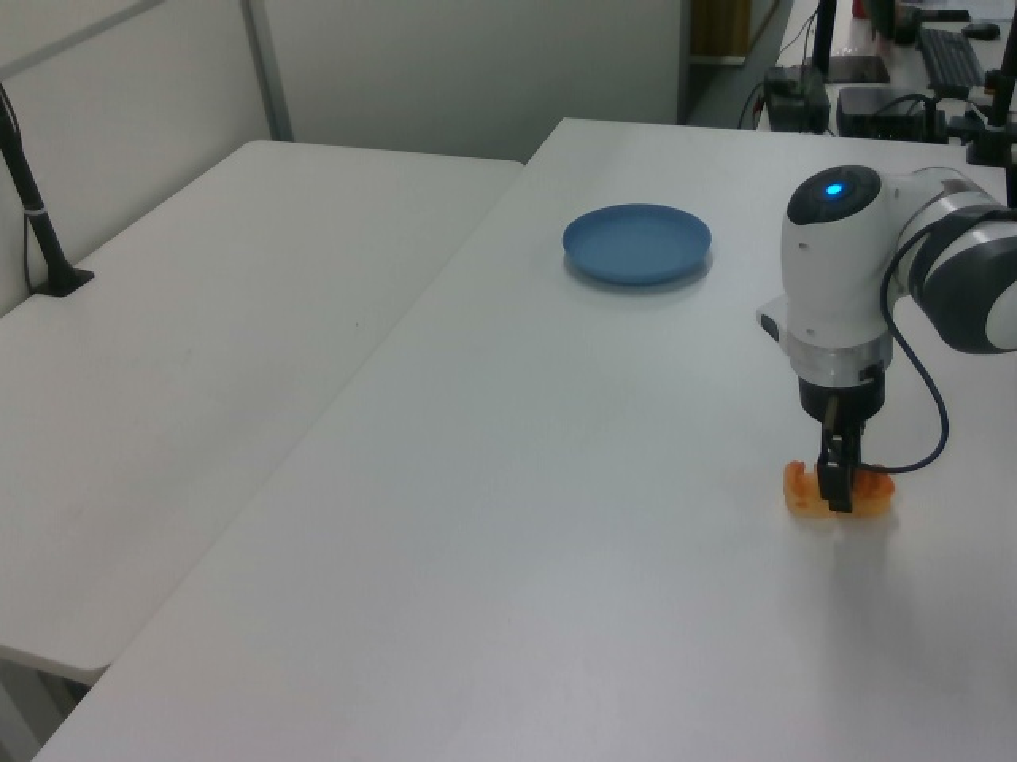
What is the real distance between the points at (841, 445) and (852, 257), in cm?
21.6
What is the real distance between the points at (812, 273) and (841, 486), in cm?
23.0
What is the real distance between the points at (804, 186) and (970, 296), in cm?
15.3
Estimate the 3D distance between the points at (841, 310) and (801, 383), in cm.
11.7
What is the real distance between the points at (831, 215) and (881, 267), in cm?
6.5
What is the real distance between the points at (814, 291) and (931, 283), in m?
0.087
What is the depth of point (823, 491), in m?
0.909
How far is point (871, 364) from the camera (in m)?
0.826
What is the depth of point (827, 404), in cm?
86.9
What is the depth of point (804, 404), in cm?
89.6
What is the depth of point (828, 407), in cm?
87.1
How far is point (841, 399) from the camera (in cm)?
86.0
